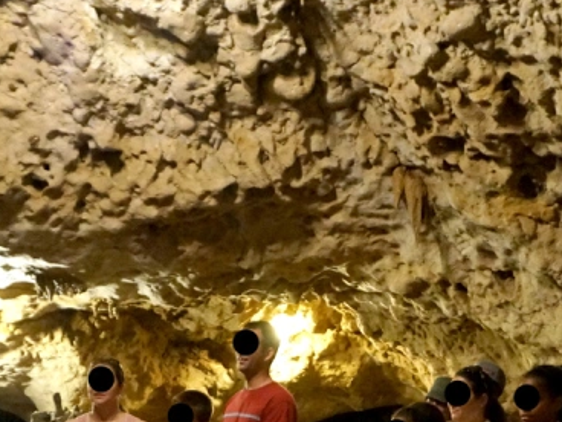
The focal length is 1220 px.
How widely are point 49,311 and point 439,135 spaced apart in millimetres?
3286

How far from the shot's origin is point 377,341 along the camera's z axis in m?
8.21

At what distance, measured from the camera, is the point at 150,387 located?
8.51m

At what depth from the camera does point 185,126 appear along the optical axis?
672cm

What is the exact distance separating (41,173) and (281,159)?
1314mm

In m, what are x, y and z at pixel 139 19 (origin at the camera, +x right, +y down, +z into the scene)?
(-0.75, -1.01, 6.46)

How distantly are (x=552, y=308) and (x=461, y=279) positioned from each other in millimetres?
584

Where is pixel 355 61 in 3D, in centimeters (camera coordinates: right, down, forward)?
(39, -78, 635)

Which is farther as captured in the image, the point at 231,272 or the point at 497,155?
the point at 231,272

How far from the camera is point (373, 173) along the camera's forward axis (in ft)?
22.3

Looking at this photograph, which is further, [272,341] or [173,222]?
[173,222]

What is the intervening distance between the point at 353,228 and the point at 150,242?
1184mm

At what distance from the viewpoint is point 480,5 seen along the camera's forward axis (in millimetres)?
5484

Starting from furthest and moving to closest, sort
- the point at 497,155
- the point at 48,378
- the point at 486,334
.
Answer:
1. the point at 48,378
2. the point at 486,334
3. the point at 497,155

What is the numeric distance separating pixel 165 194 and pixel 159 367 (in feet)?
7.28

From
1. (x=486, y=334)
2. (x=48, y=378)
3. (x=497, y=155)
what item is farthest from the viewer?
(x=48, y=378)

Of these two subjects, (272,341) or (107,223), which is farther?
(107,223)

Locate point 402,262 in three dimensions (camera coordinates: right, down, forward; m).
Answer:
(0.71, 0.30, 7.09)

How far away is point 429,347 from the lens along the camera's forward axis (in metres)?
7.78

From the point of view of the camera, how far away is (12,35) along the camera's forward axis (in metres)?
6.55

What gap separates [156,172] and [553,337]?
2.35 meters

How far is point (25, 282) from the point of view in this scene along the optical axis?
756cm

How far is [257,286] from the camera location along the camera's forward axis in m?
7.60
